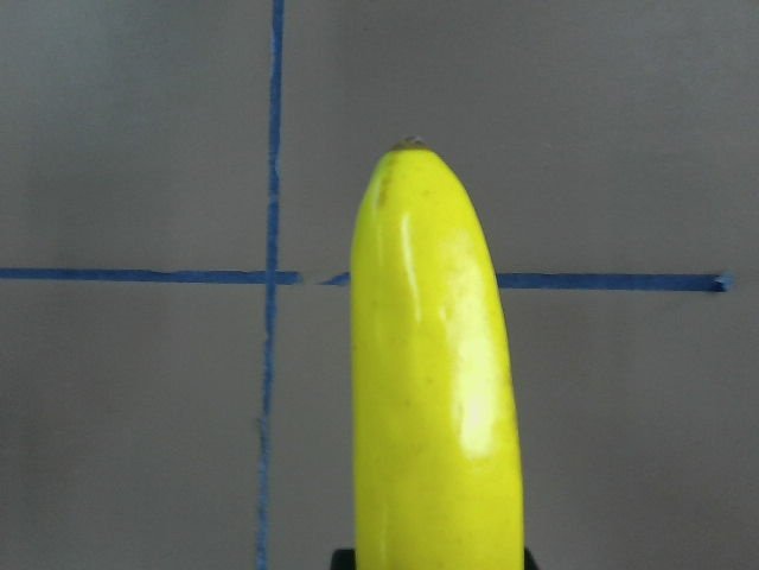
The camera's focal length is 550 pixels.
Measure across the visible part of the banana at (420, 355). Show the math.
True span ~ 3.6 cm
Edge pixels: (352, 357), (507, 353)
Apparent span = sqrt((507 - 352)**2 + (357 - 353)**2) = 155 px
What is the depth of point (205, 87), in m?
0.45
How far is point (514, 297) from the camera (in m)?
0.36
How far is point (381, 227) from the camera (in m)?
0.13
